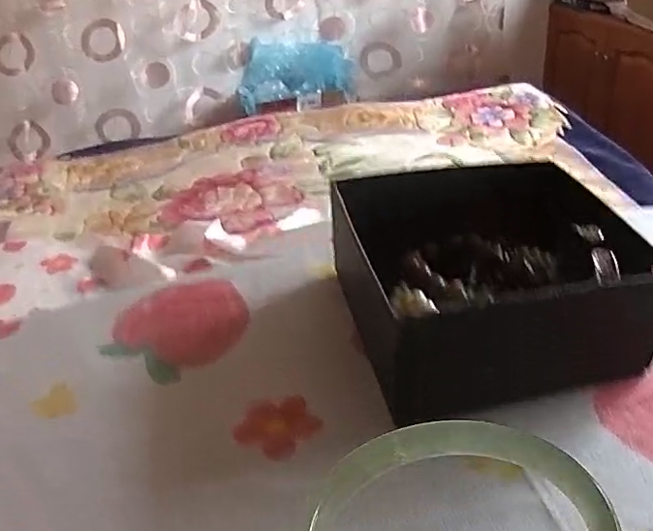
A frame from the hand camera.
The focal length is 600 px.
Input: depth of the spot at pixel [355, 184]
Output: Its depth is about 308 millimeters.
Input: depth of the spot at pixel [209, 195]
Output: Its depth is about 1137 millimeters.
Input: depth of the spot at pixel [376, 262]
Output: Its depth is about 323 millimeters.
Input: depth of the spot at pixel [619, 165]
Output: Its depth is about 1146 millimeters.
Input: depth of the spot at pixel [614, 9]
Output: Its depth is about 1791 millimeters.
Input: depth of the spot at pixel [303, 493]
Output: Its depth is about 211 millimeters.
